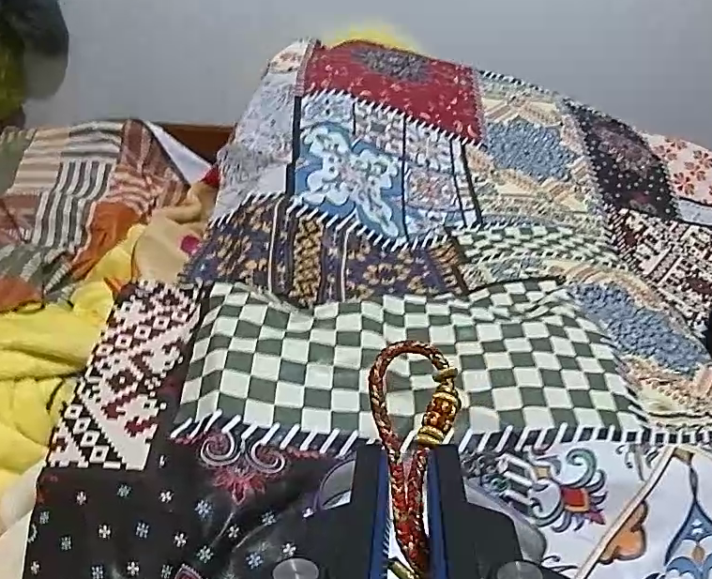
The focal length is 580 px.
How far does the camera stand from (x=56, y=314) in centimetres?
40.1

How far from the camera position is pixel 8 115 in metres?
1.389

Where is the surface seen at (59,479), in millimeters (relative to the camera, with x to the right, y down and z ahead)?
(-153, 93, 254)

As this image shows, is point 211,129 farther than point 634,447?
Yes

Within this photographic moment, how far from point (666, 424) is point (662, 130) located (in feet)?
4.844

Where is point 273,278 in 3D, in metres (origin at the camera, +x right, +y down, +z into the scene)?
(-0.068, -0.010, 0.474)

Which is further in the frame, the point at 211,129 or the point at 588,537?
the point at 211,129

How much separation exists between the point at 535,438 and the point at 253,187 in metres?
0.388

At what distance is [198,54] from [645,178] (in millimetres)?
1194

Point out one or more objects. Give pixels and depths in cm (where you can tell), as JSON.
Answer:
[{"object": "red braided bracelet", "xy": [413, 426]}, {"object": "patchwork quilt", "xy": [690, 510], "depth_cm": 25.1}]

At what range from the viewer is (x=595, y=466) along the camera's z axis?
267 millimetres

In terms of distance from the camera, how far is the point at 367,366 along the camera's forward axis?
0.320 m

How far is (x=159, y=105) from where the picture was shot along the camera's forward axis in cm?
151.9

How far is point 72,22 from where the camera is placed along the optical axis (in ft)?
4.446

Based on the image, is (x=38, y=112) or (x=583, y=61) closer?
(x=583, y=61)

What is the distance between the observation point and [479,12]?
1333mm

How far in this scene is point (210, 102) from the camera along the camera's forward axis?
1519 mm

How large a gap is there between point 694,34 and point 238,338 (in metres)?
1.561
